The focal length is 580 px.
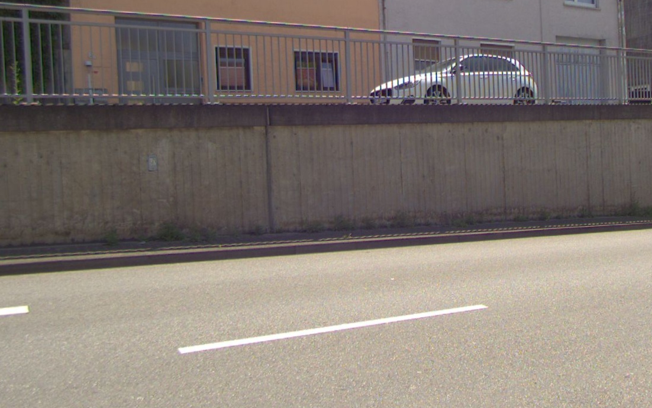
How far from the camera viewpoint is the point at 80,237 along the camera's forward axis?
8497 millimetres

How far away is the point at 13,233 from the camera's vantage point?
8147mm

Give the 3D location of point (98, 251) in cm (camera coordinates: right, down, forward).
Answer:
(-288, 56, 781)

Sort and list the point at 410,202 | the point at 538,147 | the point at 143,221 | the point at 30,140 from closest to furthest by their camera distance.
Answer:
the point at 30,140 < the point at 143,221 < the point at 410,202 < the point at 538,147

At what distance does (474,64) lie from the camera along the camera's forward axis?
445 inches

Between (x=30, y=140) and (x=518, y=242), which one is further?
(x=518, y=242)

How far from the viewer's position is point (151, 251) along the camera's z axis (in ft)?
25.9

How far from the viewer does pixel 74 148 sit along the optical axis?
838cm

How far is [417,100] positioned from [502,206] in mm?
2743

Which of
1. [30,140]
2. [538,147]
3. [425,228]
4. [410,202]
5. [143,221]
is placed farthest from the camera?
[538,147]

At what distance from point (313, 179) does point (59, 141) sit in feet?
12.6

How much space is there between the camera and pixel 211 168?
917 centimetres

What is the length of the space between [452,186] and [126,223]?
19.3 ft

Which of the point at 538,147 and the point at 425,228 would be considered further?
the point at 538,147

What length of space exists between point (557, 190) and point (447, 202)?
9.89ft

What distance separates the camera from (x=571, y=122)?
41.2ft

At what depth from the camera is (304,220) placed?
9.95m

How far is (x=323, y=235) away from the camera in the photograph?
30.7 ft

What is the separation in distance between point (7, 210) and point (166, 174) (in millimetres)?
2026

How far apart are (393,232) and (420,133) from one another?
2173 millimetres

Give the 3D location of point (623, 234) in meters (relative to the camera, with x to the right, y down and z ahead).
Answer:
(5.47, 0.56, 10.36)

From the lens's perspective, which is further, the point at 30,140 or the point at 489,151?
the point at 489,151

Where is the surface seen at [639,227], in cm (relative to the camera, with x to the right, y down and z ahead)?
(644, 48, 1155)
